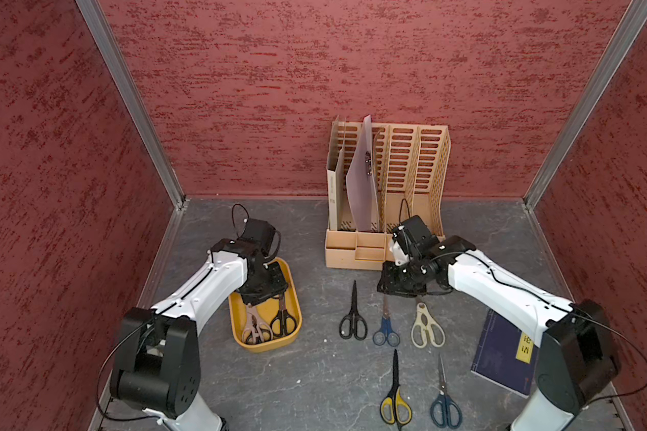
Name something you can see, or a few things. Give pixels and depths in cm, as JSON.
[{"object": "blue handled small scissors", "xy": [386, 332], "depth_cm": 93.3}, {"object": "yellow black handled scissors", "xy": [394, 409], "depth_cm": 81.4}, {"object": "dark blue handled scissors", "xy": [444, 411], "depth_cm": 81.4}, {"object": "cream handled kitchen scissors", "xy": [426, 328], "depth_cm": 93.3}, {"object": "beige folder in organizer", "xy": [334, 210], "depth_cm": 96.2}, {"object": "lilac folder in organizer", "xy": [365, 211], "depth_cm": 109.9}]
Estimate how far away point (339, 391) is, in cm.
84.8
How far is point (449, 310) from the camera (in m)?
0.98
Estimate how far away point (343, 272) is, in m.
1.05
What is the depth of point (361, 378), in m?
0.87
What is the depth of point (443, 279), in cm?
63.4
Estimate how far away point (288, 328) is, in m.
0.94
